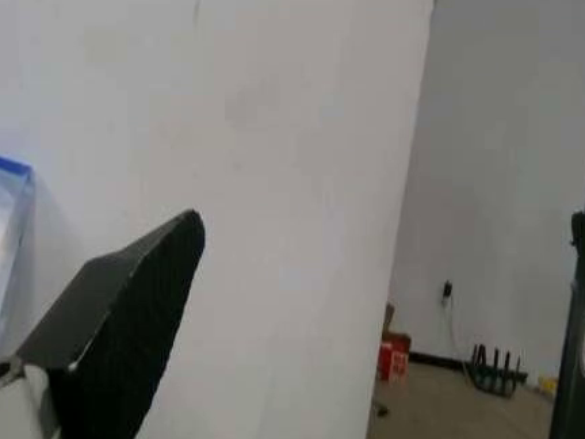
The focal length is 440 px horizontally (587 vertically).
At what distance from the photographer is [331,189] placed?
0.47 metres

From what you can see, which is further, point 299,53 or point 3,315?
point 299,53

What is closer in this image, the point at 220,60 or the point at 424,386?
the point at 220,60

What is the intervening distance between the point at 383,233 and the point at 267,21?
0.21m

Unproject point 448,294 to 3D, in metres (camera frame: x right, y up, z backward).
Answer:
(0.955, -0.344, -2.595)

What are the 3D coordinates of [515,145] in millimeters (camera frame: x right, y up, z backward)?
(1391, 347, -2605)

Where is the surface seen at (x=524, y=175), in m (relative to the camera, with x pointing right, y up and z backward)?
(1.460, 0.208, -2.617)

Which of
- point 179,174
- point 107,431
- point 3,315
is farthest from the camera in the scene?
point 179,174

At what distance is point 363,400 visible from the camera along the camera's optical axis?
0.48 meters

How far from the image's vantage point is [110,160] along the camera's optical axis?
0.42 m

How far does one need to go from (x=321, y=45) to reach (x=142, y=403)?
408 millimetres

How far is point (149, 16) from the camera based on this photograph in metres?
0.42

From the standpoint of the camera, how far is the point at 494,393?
8.187 feet

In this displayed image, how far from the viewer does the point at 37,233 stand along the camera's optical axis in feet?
1.34

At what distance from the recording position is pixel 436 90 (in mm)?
2549

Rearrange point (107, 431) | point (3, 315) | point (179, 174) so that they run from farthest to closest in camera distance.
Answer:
1. point (179, 174)
2. point (3, 315)
3. point (107, 431)

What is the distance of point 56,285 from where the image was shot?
1.355ft

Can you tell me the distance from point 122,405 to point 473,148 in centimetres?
276.4

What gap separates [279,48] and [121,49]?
0.15 metres

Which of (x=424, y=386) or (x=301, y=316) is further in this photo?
(x=424, y=386)

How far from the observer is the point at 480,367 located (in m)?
2.62

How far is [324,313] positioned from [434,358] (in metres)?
2.35

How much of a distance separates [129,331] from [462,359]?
2825 millimetres
